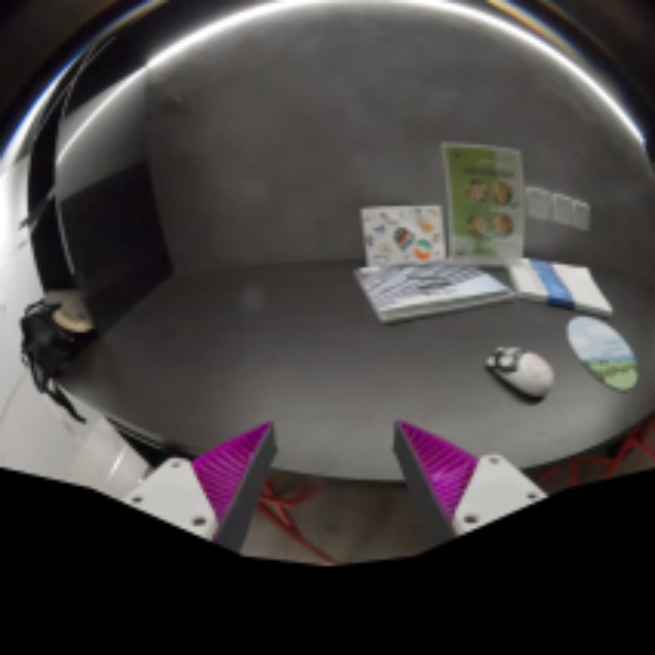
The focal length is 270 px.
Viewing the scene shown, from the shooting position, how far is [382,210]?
2.035 ft

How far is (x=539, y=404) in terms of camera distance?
255 mm

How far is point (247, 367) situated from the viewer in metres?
0.405

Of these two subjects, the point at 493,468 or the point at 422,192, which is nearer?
the point at 493,468

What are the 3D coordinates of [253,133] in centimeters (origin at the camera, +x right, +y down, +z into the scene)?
(-20.5, -53.1, 57.6)

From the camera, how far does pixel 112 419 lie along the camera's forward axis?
327mm

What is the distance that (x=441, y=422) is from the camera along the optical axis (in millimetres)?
276

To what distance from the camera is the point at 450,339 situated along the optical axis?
0.399 meters

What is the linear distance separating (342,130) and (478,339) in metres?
0.579

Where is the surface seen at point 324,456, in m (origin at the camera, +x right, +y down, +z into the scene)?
(-0.003, 0.137, 0.263)

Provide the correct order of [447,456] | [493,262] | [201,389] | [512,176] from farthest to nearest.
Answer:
[493,262] > [512,176] > [201,389] > [447,456]

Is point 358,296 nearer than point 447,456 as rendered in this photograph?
No

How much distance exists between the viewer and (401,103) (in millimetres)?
472

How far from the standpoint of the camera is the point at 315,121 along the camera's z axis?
54.0 centimetres

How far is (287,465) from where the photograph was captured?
25.8 cm

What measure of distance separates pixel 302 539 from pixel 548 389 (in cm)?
83.7

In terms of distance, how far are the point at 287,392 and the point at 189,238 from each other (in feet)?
2.350

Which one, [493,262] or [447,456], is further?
[493,262]

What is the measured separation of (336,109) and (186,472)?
0.749 metres

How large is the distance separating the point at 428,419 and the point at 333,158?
0.632 metres

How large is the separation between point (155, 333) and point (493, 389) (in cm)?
67.2

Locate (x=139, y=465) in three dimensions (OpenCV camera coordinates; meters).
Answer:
(-1.282, 0.954, 1.296)

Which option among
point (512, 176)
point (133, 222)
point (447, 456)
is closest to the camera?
point (447, 456)
